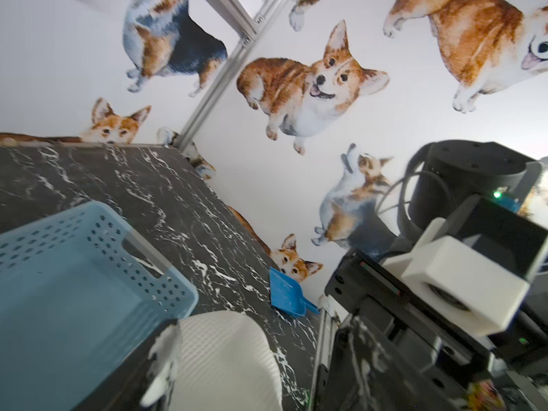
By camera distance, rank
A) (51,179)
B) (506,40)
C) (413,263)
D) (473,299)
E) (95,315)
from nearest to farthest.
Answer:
(473,299) → (413,263) → (95,315) → (51,179) → (506,40)

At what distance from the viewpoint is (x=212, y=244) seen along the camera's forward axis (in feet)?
1.93

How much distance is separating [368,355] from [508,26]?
0.78 m

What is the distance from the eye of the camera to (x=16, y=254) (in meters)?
0.26

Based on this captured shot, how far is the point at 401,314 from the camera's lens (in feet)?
0.53

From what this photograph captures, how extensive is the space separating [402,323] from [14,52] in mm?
577

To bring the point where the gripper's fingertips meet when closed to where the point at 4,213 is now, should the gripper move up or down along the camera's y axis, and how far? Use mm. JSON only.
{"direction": "up", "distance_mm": 37}

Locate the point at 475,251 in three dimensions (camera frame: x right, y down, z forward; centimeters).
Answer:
(9.0, 1.9, 10.6)

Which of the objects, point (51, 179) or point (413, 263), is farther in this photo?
point (51, 179)

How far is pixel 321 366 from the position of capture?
22.64 inches

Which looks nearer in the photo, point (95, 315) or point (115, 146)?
point (95, 315)

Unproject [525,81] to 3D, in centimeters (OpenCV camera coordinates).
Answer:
(56.4, -26.1, 52.8)

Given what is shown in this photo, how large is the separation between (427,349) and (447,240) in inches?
3.20

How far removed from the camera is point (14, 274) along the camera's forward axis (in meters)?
0.27

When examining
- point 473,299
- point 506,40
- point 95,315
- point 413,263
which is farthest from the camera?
point 506,40

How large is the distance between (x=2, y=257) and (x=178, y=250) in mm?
271

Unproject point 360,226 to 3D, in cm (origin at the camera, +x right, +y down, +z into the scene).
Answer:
(25.8, 5.7, 69.9)

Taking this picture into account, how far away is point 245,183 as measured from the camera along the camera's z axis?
778 millimetres

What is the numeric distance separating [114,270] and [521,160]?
1.642 feet

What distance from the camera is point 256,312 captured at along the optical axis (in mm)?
541

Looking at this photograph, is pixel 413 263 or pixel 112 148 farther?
pixel 112 148

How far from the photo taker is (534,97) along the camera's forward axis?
528 mm

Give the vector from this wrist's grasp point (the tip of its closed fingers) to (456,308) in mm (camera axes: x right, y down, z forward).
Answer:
(85, -5, 11)

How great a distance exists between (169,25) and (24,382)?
0.58 m

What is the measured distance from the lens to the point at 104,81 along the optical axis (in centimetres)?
45.7

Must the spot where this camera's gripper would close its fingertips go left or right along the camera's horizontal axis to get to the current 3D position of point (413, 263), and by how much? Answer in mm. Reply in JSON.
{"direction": "right", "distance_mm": 74}

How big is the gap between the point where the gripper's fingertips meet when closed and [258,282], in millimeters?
546
